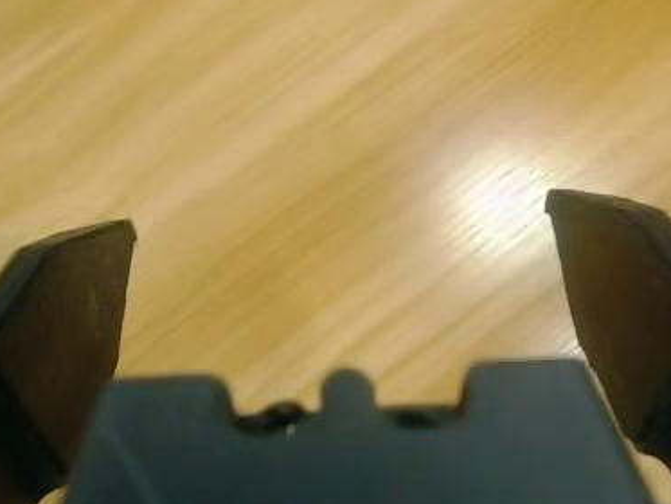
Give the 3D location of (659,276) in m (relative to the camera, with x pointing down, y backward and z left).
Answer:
(0.004, -0.081, -0.049)

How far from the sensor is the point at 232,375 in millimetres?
241

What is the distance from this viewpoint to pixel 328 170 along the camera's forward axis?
24.7 centimetres

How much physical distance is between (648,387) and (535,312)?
0.570 feet

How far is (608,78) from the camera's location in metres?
0.256

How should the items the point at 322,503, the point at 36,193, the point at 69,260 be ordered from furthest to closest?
the point at 36,193 → the point at 69,260 → the point at 322,503

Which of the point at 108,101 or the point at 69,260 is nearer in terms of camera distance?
the point at 69,260

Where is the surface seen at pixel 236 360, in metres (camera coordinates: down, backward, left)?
(0.049, -0.241, 0.045)

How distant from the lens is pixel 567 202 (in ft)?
0.364

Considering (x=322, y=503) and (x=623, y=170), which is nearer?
(x=322, y=503)

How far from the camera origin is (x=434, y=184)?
24.9 cm

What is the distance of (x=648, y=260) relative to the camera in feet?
0.276

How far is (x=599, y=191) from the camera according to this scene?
0.833 feet

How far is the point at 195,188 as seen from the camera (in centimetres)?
24.3

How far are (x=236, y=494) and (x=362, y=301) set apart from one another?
0.200 m

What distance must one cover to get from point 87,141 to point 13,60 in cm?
4.8

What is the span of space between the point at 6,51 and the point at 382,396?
23.0cm

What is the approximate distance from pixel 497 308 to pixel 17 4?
258mm

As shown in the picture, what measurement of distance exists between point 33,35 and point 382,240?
0.597ft

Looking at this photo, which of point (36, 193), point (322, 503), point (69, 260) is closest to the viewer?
point (322, 503)

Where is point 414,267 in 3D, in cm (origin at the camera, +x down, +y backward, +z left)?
(0.7, -24.7, -3.7)

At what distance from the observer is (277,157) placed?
0.806 ft

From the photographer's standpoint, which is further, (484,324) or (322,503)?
(484,324)
